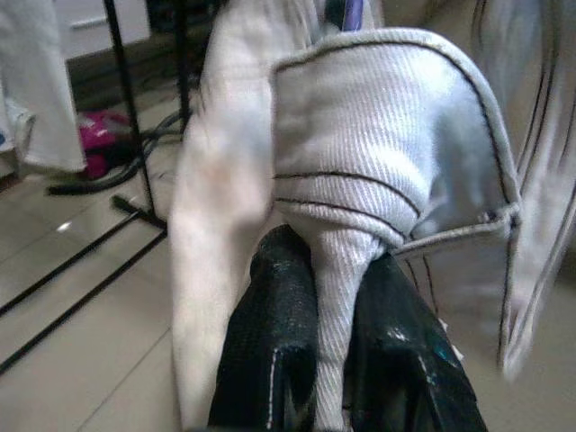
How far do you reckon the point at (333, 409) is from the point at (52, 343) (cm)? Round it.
96
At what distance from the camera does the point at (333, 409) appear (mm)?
62
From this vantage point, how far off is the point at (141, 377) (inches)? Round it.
31
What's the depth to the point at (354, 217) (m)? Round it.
0.06
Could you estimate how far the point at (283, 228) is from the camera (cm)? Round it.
7
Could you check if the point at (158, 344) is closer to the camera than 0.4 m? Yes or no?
no
